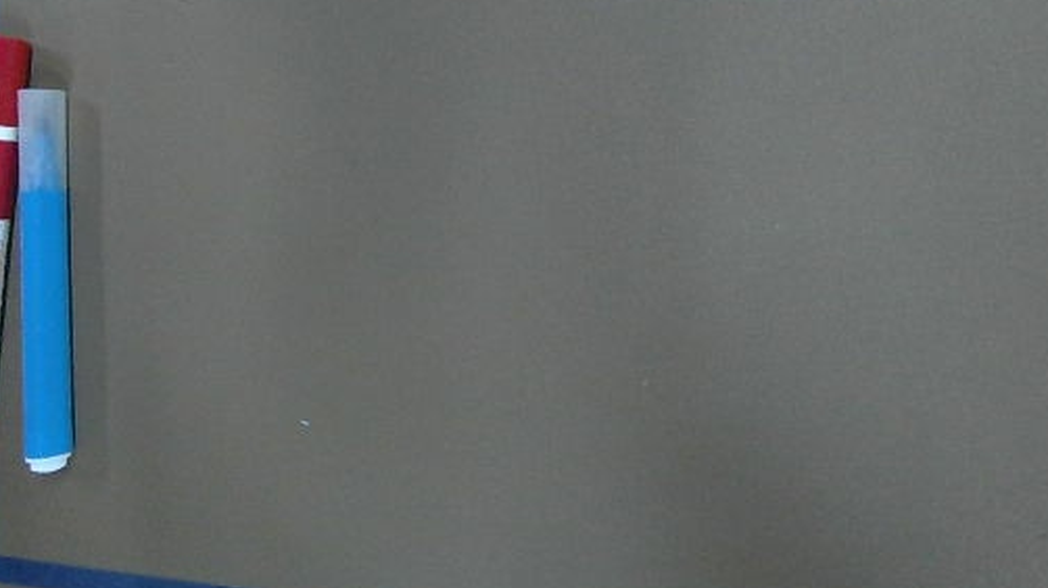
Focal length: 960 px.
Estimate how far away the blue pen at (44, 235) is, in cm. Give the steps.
Real size: about 13.3 cm
Opposite edges: (42, 90), (49, 471)
Size in the image = sqrt((49 - 42)^2 + (471 - 90)^2) = 381 px
Distance from the camera = focal length * real size / size in the image = 960 * 13.3 / 381 = 33.5 cm
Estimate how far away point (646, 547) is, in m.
0.309
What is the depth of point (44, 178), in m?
0.334
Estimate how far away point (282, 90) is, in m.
0.329
